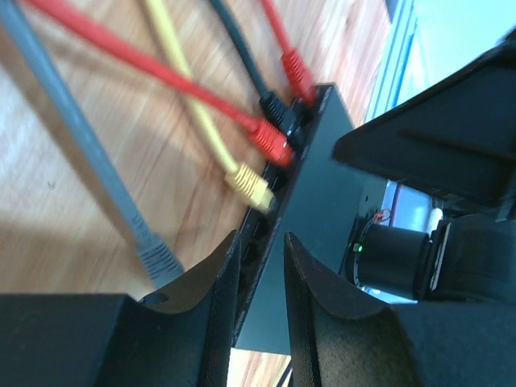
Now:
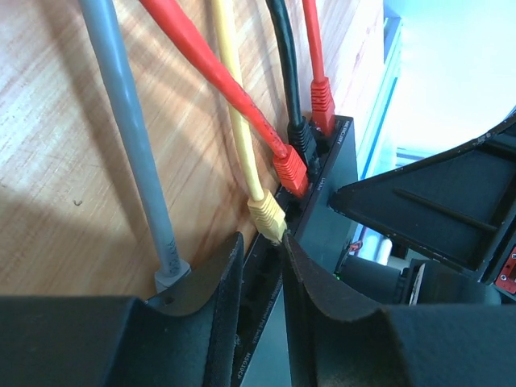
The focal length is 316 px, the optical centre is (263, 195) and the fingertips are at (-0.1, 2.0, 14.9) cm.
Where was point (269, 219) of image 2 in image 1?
[248, 189]
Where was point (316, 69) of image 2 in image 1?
[283, 43]
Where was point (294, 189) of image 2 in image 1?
[275, 160]
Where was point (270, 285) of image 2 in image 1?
[261, 249]
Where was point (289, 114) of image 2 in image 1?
[257, 90]
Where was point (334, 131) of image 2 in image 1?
[316, 99]
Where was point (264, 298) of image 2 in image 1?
[256, 263]
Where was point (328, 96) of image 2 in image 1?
[299, 67]
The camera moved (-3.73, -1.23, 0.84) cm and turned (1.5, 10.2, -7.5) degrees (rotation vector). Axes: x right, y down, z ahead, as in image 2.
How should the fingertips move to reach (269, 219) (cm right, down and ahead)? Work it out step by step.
Match in image 1: (248, 189)
Lens distortion: small
Without the rotation = (248, 189) rotated by (-1.5, -10.2, 7.5) degrees = (191, 192)
Disparity in x = 191 - 269 = -78 px
Pixels from centre = 191 - 263 = -72 px
Depth = (focal length × move right - pixels from centre × move ahead) / disparity = (316 × (-3.73) - (-72) × 0.84) / (-78) = (-1178.68 - (-60.48)) / (-78) = -1118.2 / (-78) = 14.3 cm
Right of the camera = (x - centre x) × depth / focal length = (269 - 263) × 14.3 / 316 = 0.3 cm
Down from the camera = (y - centre y) × depth / focal length = (219 - 195) × 14.3 / 316 = 1.1 cm
From the fingertips = (right, down, depth) - fingertips = (0.3, 1.1, 14.3) - (-0.1, 2.0, 14.9) = (0.4, -0.9, -0.6) cm
Between the fingers? maybe
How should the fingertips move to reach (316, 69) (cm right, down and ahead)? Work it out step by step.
Match in image 1: (283, 43)
Lens distortion: small
Without the rotation = (283, 43) rotated by (-1.5, -10.2, 7.5) degrees = (246, 53)
Disparity in x = 246 - 316 = -70 px
Pixels from centre = 246 - 263 = -17 px
Depth = (focal length × move right - pixels from centre × move ahead) / disparity = (316 × (-3.73) - (-17) × 0.84) / (-70) = (-1178.68 - (-14.28)) / (-70) = -1164.4 / (-70) = 16.6 cm
Right of the camera = (x - centre x) × depth / focal length = (316 - 263) × 16.6 / 316 = 2.8 cm
Down from the camera = (y - centre y) × depth / focal length = (69 - 195) × 16.6 / 316 = -6.6 cm
From the fingertips = (right, down, depth) - fingertips = (2.8, -6.6, 16.6) - (-0.1, 2.0, 14.9) = (2.9, -8.6, 1.7) cm
Between the fingers? no
